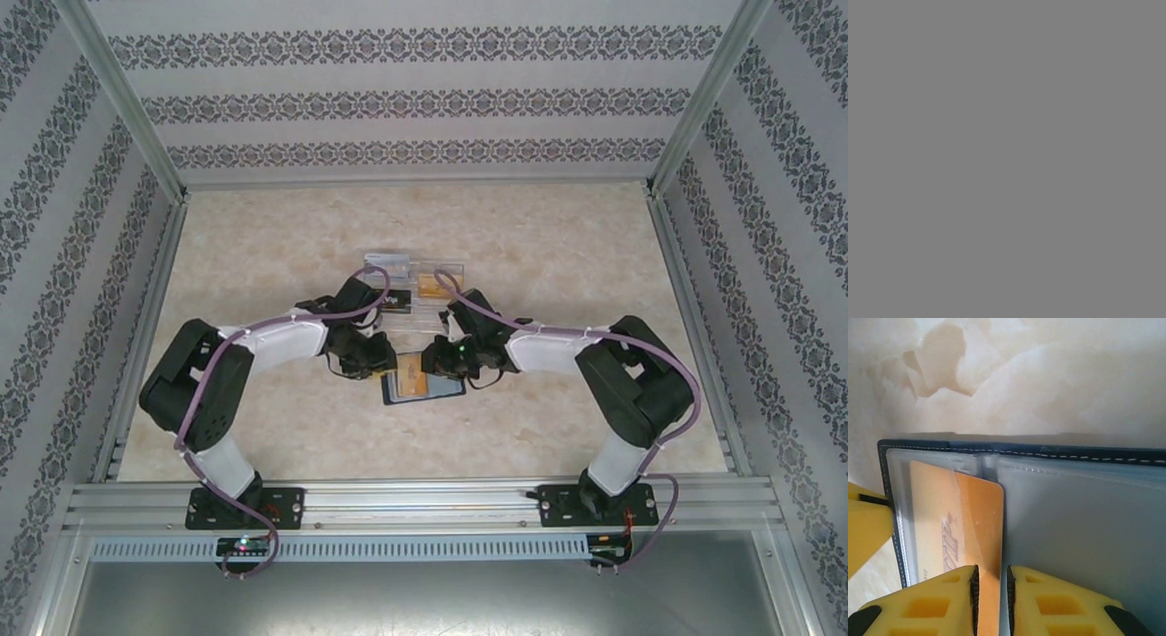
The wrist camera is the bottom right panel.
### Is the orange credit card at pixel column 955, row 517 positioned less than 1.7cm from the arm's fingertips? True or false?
False

